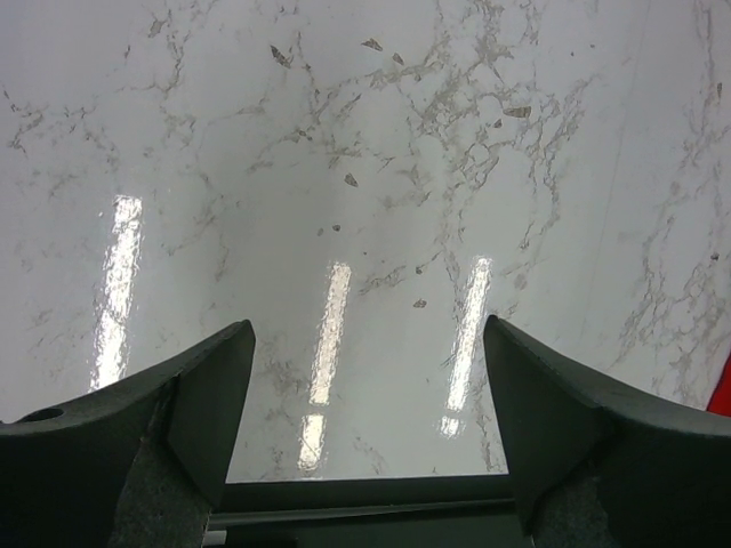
Find the depth of the spot at x=271, y=107. Tell me briefly.
It's 11.0 in away.
whether the spot at x=252, y=203 is farther from the viewer than the spot at x=617, y=83
No.
Estimate the distance that separates the spot at x=404, y=501 and the spot at x=336, y=530. Tell me briefly.
Close to 2.3 in.
